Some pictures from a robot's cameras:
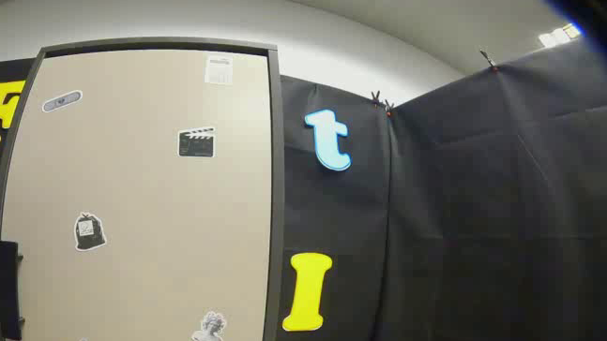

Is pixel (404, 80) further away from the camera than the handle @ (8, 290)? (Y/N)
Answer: Y
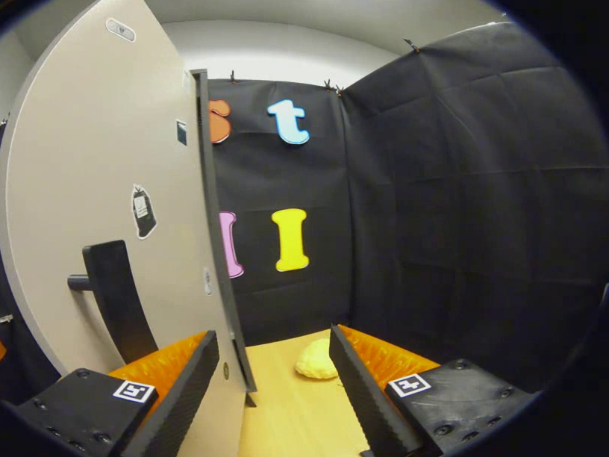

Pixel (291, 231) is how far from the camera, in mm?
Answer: The camera is separated from pixel (291, 231) by 969 mm.
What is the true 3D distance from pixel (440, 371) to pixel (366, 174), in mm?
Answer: As the crow flies, pixel (440, 371) to pixel (366, 174) is 992 mm.
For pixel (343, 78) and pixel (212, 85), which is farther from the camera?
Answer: Between pixel (343, 78) and pixel (212, 85), the one lying at greater depth is pixel (343, 78).
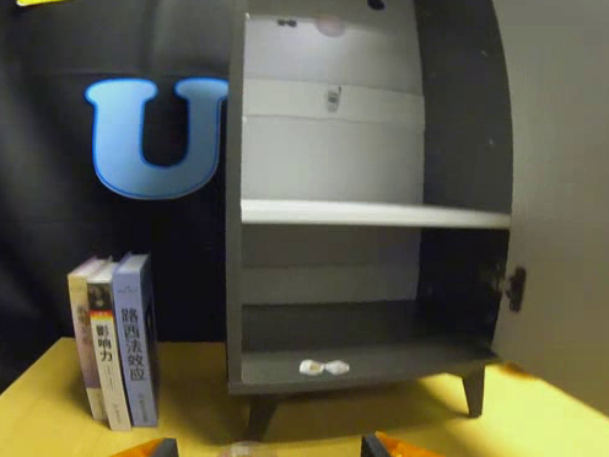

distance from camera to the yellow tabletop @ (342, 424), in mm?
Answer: The depth of the yellow tabletop @ (342, 424) is 493 mm.
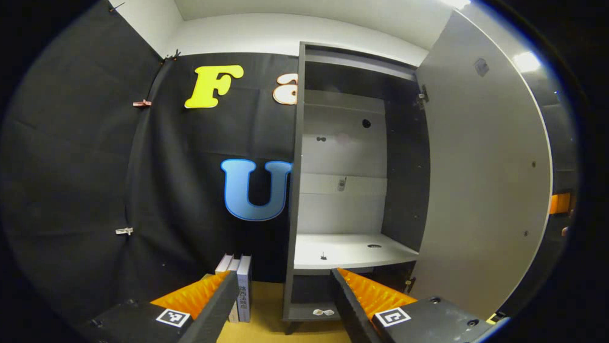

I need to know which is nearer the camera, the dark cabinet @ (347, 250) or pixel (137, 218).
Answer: For the dark cabinet @ (347, 250) versus pixel (137, 218), closer to the camera is the dark cabinet @ (347, 250).
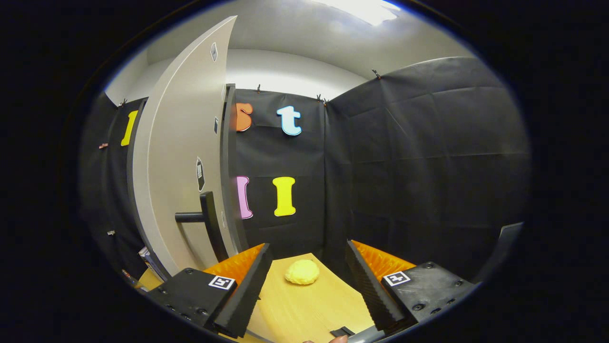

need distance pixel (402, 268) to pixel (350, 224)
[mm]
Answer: Taking depth into account, pixel (402, 268) and pixel (350, 224) are 872 mm apart.
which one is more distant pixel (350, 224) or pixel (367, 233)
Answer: For pixel (350, 224) versus pixel (367, 233), the deeper object is pixel (350, 224).
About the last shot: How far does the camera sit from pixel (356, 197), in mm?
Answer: Pixel (356, 197) has a depth from the camera of 846 mm.
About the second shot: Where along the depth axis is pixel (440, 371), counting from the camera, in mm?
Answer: The distance between the camera and pixel (440, 371) comes out to 71 mm.
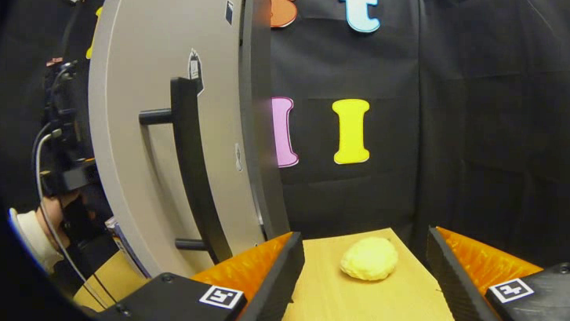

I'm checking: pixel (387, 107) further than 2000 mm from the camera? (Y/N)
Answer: N
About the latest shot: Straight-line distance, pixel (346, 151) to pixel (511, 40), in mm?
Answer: The real-world distance between pixel (346, 151) and pixel (511, 40) is approximately 733 mm.
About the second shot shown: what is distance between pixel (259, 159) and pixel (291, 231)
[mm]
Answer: Straight-line distance, pixel (259, 159) to pixel (291, 231): 354 mm.
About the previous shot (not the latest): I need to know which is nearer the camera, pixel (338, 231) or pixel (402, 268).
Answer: Weighing pixel (338, 231) against pixel (402, 268) for camera distance, the nearer is pixel (402, 268).
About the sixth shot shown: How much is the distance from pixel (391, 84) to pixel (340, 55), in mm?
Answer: The Euclidean distance from pixel (391, 84) to pixel (340, 55) measures 247 mm.
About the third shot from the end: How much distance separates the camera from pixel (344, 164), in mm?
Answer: The distance between the camera and pixel (344, 164) comes out to 692 mm.
